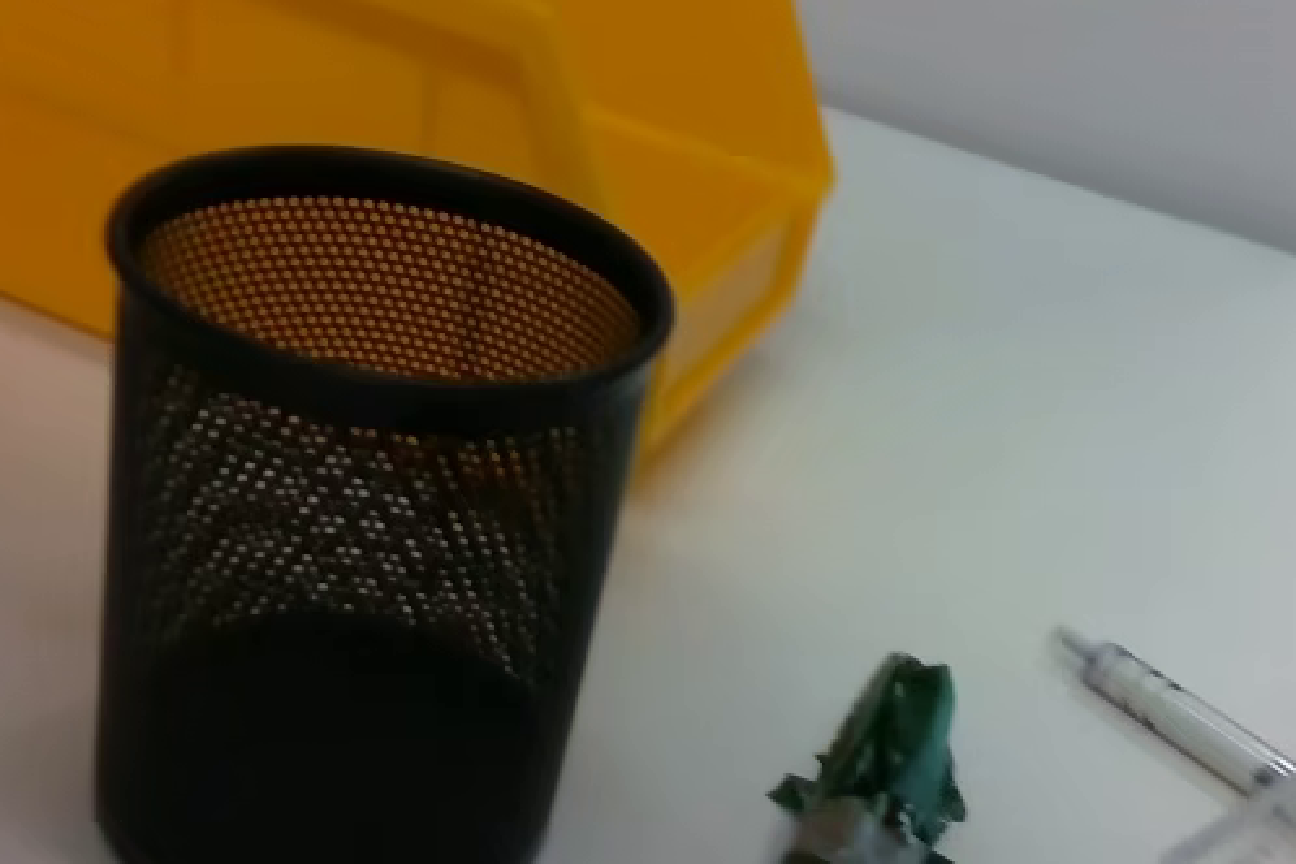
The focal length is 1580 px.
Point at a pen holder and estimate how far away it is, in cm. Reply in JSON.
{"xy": [355, 329], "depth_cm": 27.7}
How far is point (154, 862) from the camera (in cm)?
25.0
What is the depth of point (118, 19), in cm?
34.6
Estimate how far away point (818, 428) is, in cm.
44.4
